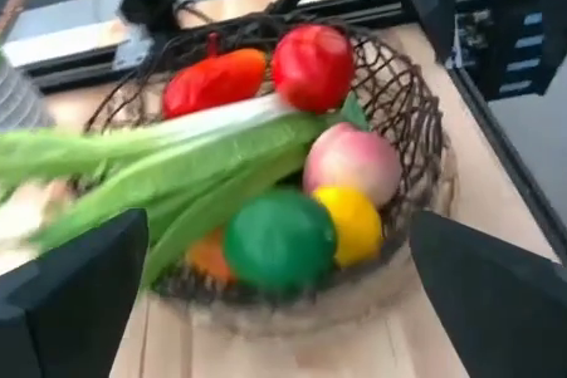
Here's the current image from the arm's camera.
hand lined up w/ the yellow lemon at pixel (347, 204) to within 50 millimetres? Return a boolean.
False
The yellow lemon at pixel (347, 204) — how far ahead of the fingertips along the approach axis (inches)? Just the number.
7.4
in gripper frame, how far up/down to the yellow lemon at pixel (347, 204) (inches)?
down 3.4
